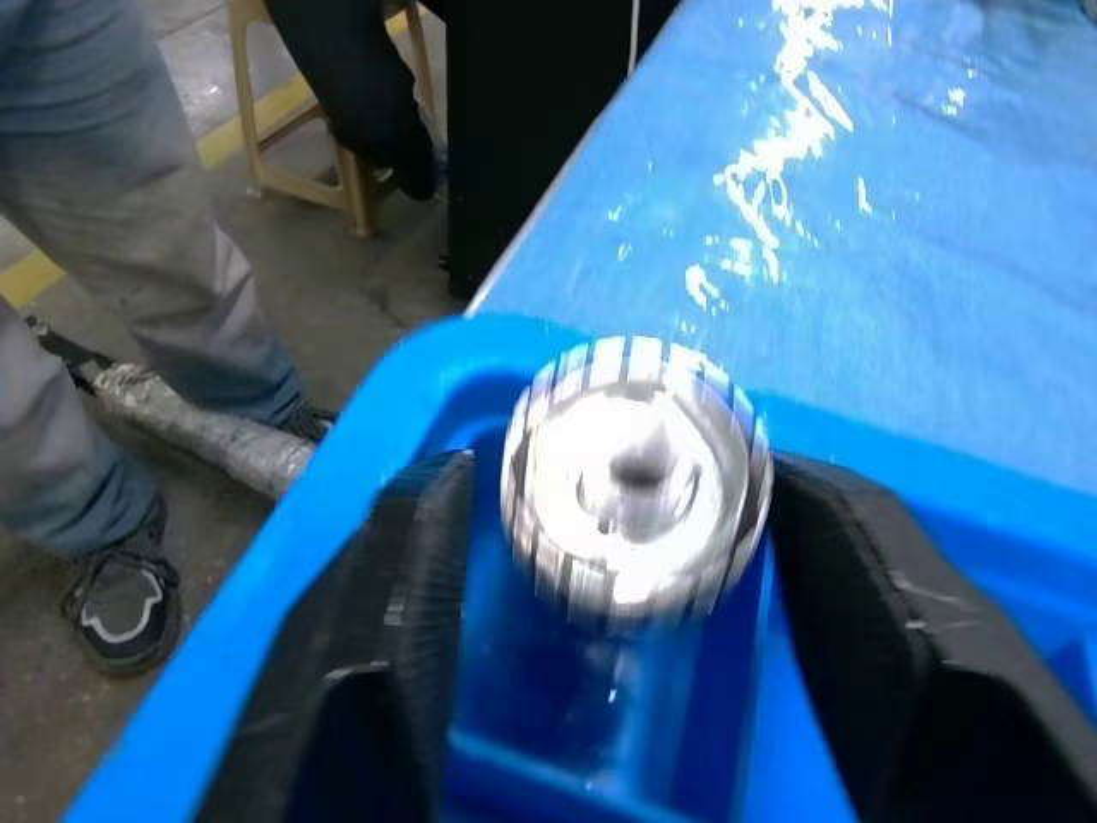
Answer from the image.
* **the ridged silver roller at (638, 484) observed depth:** 9.5 centimetres.
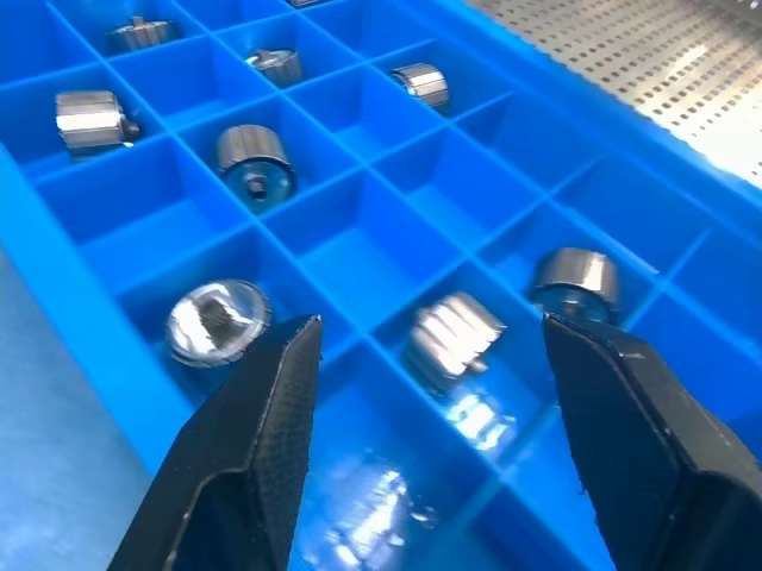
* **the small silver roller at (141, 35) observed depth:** 23.3 centimetres.
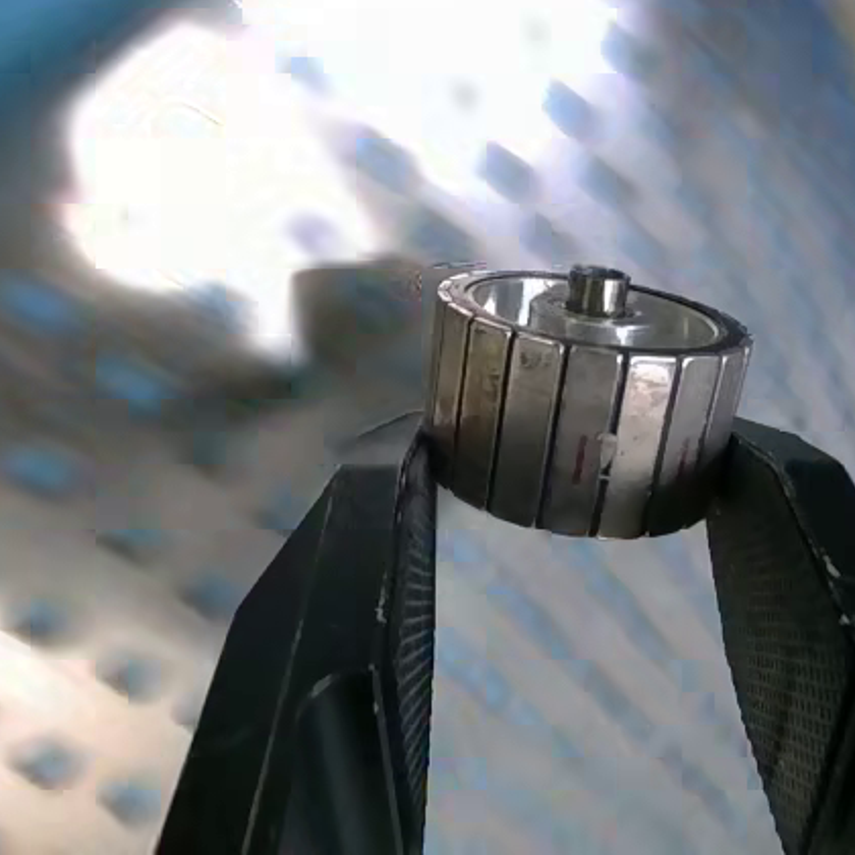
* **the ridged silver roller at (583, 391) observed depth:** 7.8 centimetres.
